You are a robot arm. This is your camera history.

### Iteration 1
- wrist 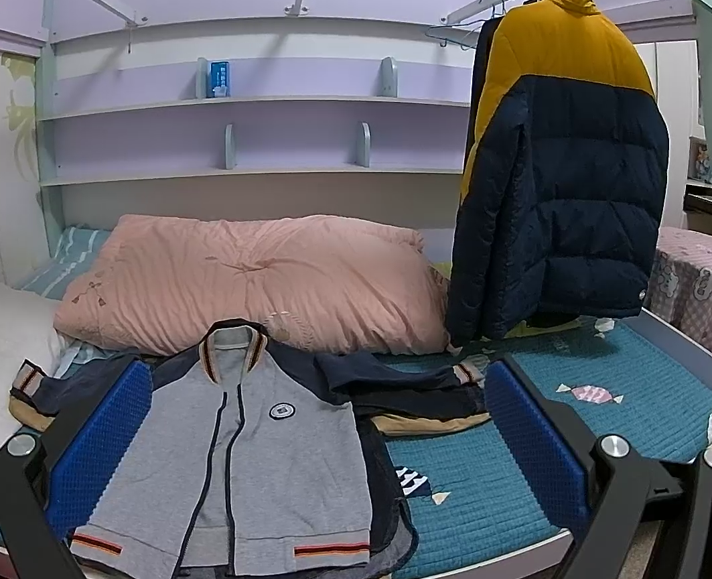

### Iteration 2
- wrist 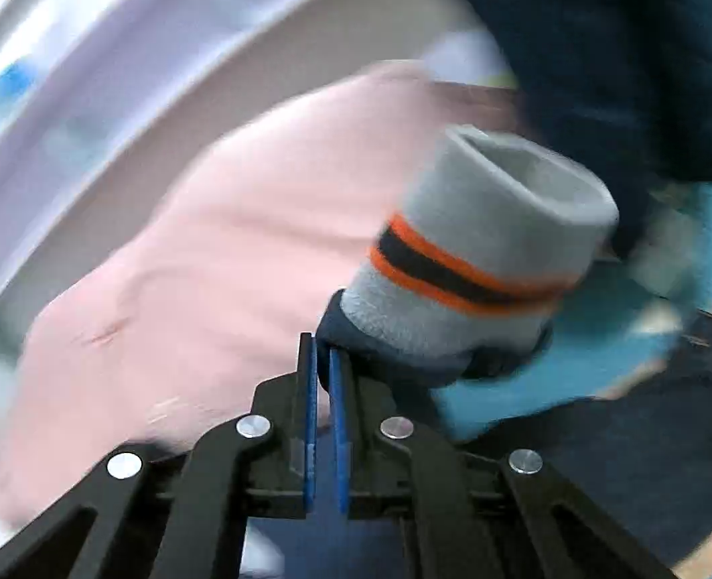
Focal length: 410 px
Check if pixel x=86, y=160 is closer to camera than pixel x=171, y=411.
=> No
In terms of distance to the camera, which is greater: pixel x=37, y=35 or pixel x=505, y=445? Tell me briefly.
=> Pixel x=37, y=35 is further.
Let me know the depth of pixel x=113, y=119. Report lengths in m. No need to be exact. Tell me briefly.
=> About 0.7 m from the camera.
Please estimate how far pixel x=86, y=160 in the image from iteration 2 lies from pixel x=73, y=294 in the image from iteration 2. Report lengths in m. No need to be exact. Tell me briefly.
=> roughly 0.3 m
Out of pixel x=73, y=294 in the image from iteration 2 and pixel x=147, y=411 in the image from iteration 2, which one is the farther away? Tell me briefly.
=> Pixel x=73, y=294 in the image from iteration 2 sits farther back.
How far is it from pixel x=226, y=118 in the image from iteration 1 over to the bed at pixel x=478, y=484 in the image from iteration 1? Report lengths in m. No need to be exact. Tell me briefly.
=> Approximately 1.3 m.
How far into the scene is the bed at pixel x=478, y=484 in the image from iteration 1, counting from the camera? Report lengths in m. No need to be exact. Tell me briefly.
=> It's about 0.6 m away.
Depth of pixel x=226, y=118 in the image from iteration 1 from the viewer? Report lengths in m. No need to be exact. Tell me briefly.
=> The camera is 1.3 m from pixel x=226, y=118 in the image from iteration 1.
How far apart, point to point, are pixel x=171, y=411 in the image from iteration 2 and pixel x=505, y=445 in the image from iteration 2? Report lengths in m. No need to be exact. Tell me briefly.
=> Close to 0.3 m.
